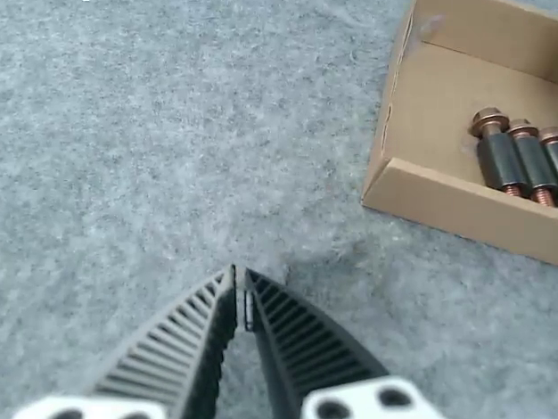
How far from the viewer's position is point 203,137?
206 mm

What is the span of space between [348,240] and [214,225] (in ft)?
0.210

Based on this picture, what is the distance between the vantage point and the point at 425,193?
0.180 metres

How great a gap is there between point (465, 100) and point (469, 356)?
0.158 m

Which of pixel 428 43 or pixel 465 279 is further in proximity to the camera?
pixel 428 43

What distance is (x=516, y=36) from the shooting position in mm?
253

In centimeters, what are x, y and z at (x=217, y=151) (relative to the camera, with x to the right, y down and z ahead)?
(-3.1, -2.9, 20.2)

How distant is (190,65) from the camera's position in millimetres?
229

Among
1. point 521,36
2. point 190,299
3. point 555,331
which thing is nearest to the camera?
point 190,299

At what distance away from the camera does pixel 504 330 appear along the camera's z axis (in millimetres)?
177

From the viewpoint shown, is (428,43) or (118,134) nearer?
(118,134)

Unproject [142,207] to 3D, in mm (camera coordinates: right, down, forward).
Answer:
(-63, -1, 186)

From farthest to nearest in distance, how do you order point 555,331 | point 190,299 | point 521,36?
point 521,36 > point 555,331 > point 190,299

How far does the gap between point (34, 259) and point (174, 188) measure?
0.067 metres

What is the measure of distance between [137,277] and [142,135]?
0.074 meters

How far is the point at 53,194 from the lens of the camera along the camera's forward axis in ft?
0.617

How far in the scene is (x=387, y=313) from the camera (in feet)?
0.580

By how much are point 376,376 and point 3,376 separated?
0.488 ft

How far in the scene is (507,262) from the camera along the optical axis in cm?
19.3

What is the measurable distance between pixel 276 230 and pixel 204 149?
2.19 inches

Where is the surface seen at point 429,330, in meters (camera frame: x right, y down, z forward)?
(0.065, 0.053, 0.175)

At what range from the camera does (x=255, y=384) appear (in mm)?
155

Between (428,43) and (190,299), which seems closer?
(190,299)
